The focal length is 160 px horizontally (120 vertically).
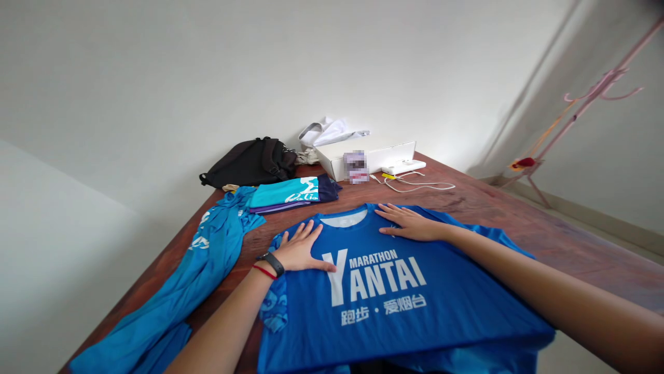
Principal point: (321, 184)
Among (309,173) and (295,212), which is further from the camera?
(309,173)

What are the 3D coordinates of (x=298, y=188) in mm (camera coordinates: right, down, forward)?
(-80, 19, 563)

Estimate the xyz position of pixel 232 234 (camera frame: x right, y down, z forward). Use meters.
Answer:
(-0.253, 0.187, 0.457)

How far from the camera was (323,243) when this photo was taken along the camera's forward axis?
39.8cm

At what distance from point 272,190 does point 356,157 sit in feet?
1.10

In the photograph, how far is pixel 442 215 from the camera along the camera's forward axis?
0.39m

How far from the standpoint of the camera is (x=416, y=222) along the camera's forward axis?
350mm

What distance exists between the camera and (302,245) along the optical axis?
356 mm

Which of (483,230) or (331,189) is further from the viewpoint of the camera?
(331,189)

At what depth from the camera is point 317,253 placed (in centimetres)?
37.7

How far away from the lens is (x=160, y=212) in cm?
122.7

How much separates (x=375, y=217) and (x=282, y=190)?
325 mm

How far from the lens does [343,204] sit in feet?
1.66

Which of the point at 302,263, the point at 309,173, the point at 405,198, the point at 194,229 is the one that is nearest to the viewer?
the point at 302,263

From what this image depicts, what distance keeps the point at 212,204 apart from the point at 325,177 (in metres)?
0.48

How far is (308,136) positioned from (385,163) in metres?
0.45

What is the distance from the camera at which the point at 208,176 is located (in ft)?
2.41

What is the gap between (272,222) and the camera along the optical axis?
1.651 ft

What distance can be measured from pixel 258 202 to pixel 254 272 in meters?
0.29

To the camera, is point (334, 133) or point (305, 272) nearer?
point (305, 272)

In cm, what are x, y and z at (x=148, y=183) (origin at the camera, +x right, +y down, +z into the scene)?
(-127.5, -1.8, 117.5)

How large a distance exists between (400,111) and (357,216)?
821mm

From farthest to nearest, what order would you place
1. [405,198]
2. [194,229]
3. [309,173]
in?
[309,173] → [194,229] → [405,198]
